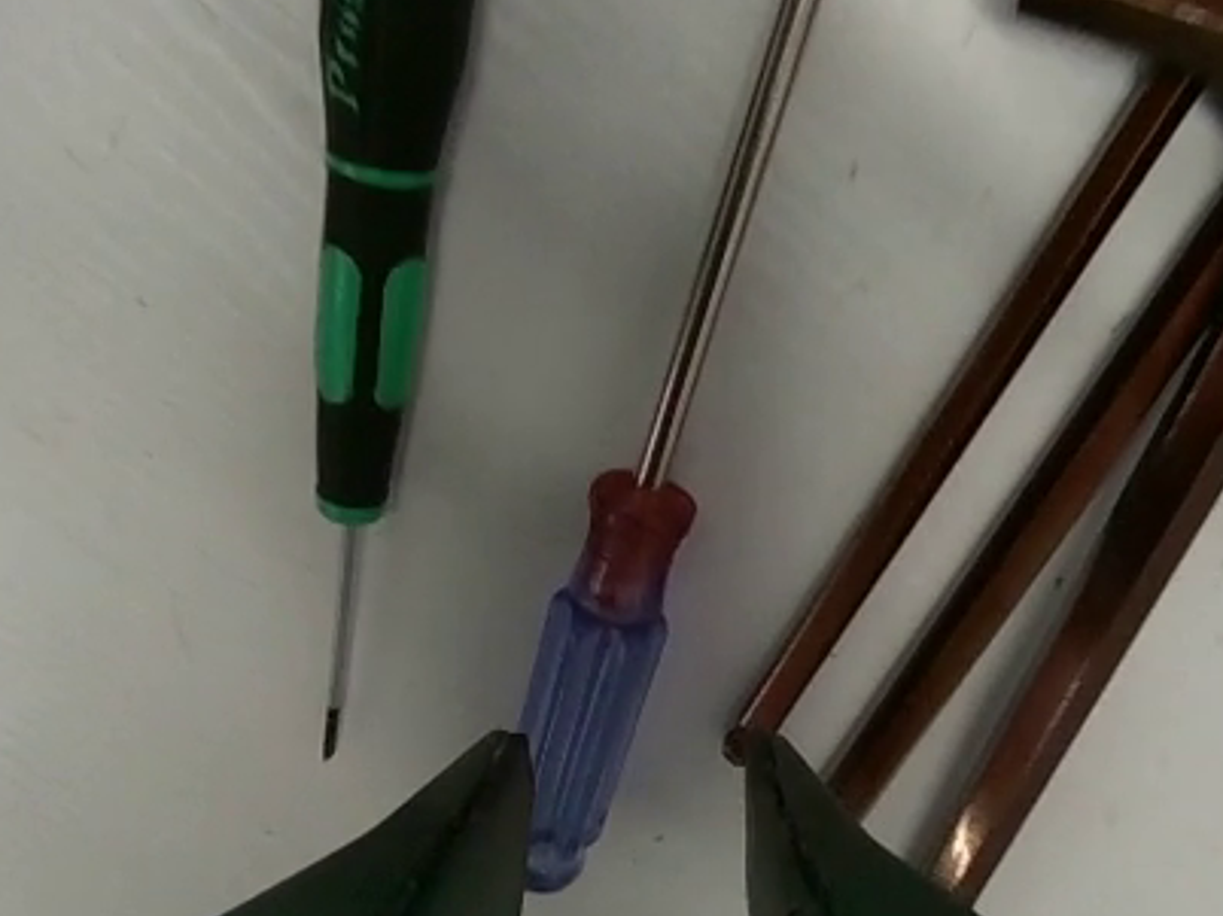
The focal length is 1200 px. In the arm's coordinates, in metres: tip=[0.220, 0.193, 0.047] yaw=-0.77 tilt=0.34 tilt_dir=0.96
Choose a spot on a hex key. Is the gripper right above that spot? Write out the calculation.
Hex key: pixel (1221, 22)
Where the gripper would land: (652, 649)
Gap right in the image: about 0.061 m
Gap up in the image: about 0.083 m
Image right, in the arm's axes = (cos(yaw), sin(yaw)) = (cos(-0.77), sin(-0.77)) = (0.718, -0.696)
Image up, in the arm's axes = (-sin(yaw), cos(yaw)) = (0.696, 0.718)
Move = gap right * image right + gap up * image up = 0.061 * (0.718, -0.696) + 0.083 * (0.696, 0.718) = (0.102, 0.017) m
Target = tip + move = (0.220, 0.193) + (0.102, 0.017) = (0.322, 0.210) m
Length of the move = sqrt(0.102^2 + 0.017^2) = 0.103 m
Lined up (within 0.02 m)? 0.103 >= 0.02, so no
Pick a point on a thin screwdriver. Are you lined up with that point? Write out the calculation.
Thin screwdriver: pixel (600, 652)
Where the gripper would land: (652, 649)
Gap right in the image: about -0.007 m
Gap up in the image: about 0.000 m
Image right, in the arm's axes = (cos(yaw), sin(yaw)) = (cos(-0.77), sin(-0.77)) = (0.718, -0.696)
Image up, in the arm's axes = (-sin(yaw), cos(yaw)) = (0.696, 0.718)
Move = gap right * image right + gap up * image up = -0.007 * (0.718, -0.696) + 0.000 * (0.696, 0.718) = (-0.005, 0.005) m
Target = tip + move = (0.220, 0.193) + (-0.005, 0.005) = (0.215, 0.198) m
Length of the move = sqrt((-0.005)^2 + 0.005^2) = 0.007 m
Lined up (within 0.02 m)? 0.007 < 0.02, so yes
